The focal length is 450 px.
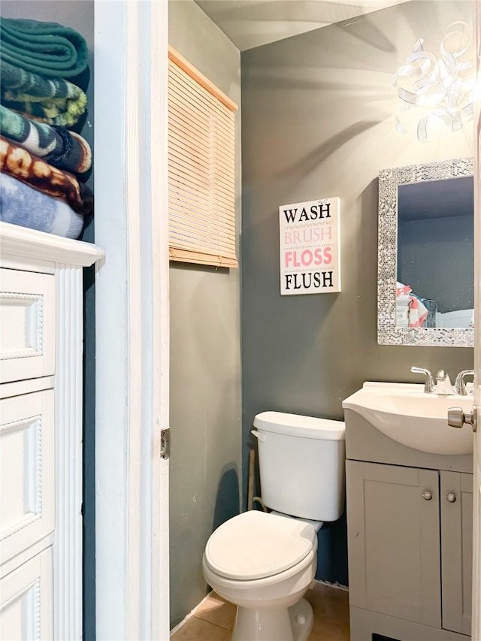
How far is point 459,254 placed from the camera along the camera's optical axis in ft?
5.82

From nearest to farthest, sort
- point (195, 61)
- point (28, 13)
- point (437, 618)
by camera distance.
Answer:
point (28, 13) → point (437, 618) → point (195, 61)

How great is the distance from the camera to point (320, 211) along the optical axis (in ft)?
6.68

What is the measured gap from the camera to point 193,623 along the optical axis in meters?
1.82

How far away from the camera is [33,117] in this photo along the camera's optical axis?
0.71 meters

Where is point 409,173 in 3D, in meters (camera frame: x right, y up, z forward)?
(0.70, 0.61, 1.85)

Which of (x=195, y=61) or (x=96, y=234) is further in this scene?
(x=195, y=61)

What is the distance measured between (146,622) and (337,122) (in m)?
1.98

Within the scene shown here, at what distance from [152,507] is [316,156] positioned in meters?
1.73

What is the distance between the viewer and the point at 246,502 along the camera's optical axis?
88.0 inches

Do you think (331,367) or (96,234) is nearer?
(96,234)

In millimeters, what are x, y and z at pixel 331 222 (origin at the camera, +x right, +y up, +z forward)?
(407, 442, 2014)

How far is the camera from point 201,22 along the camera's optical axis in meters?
1.93

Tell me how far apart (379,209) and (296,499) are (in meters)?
1.26

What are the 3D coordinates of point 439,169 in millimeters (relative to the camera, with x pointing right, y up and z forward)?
(800, 608, 1805)

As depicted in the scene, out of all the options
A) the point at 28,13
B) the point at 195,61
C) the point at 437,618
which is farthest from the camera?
the point at 195,61

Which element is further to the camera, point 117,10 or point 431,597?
point 431,597

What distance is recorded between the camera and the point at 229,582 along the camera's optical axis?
1.43m

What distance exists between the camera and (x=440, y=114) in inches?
66.6

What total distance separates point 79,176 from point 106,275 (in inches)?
7.2

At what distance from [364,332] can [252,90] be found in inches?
51.4

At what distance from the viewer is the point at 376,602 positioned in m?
1.60

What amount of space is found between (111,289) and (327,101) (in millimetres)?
1662
